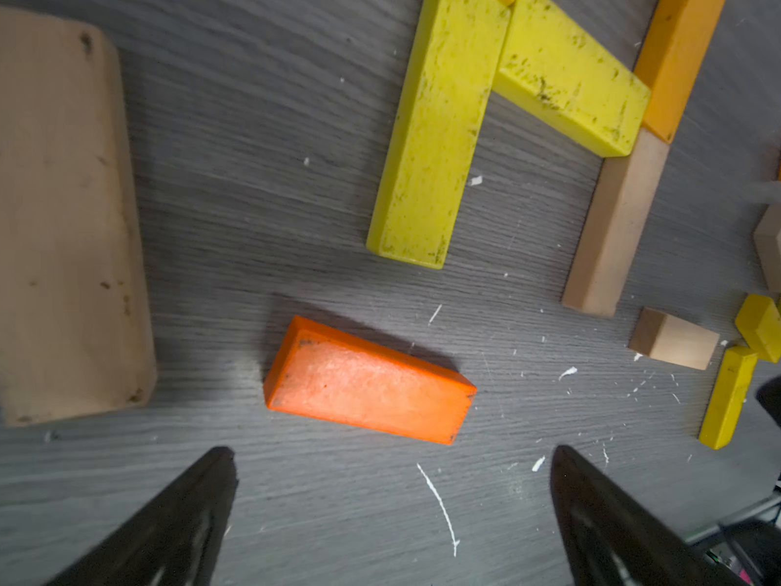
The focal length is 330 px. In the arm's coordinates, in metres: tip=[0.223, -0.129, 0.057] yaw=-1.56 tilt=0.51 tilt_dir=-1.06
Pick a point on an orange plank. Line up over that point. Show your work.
Orange plank: pixel (366, 380)
Going straight down, the gripper lands at: (347, 409)
Error right in the picture ≈ 0.008 m
Error up in the picture ≈ 0.010 m
Picture right, in the arm's axes = (cos(yaw), sin(yaw)) = (cos(-1.56), sin(-1.56)) = (0.011, -1.000)
Picture up, in the arm's axes = (-sin(yaw), cos(yaw)) = (1.000, 0.011)
Move = error right × picture right + error up × picture up = 0.008 × (0.011, -1.000) + 0.010 × (1.000, 0.011) = (0.010, -0.008) m
New position = tip + move = (0.223, -0.129) + (0.010, -0.008) = (0.233, -0.137) m
Distance to move = √(0.010² + (-0.008)²) = 0.013 m
Lined up already (within 0.02 m)? 0.013 < 0.02, so yes
